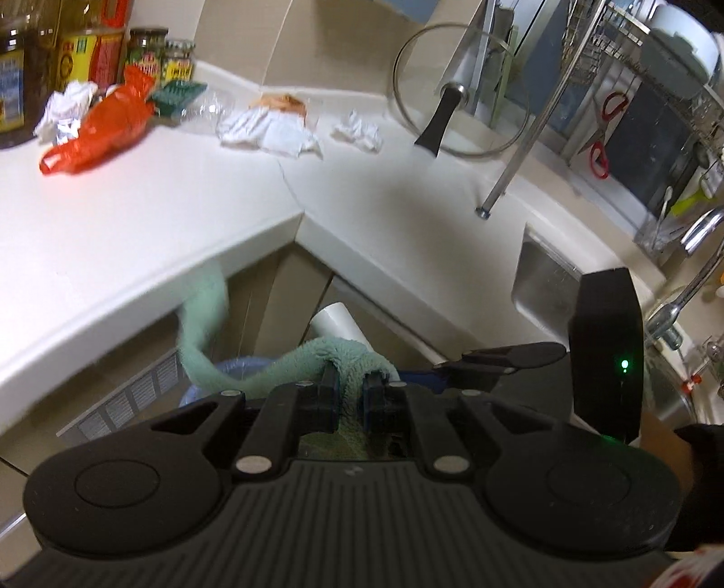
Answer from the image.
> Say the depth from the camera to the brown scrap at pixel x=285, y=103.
approximately 16.3 inches
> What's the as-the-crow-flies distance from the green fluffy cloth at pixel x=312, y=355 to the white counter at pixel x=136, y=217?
approximately 8.2 inches
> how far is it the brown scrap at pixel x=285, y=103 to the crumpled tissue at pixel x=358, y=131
approximately 5.8 inches
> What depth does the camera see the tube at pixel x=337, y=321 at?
approximately 9.6 inches
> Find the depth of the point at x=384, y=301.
approximately 12.9 inches
